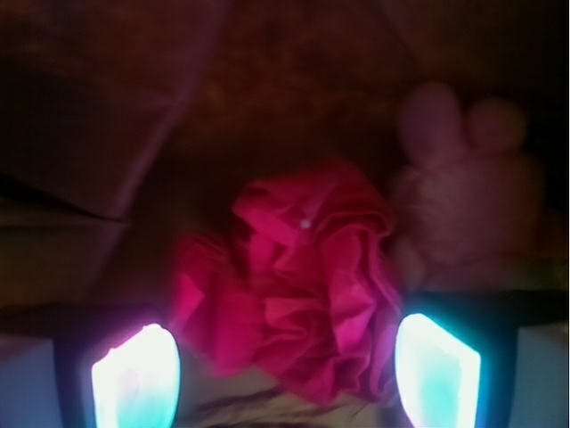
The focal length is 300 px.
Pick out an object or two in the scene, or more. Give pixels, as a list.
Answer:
- pink plush bunny (468, 205)
- red paper (297, 275)

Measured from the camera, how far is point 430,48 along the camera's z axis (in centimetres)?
11.2
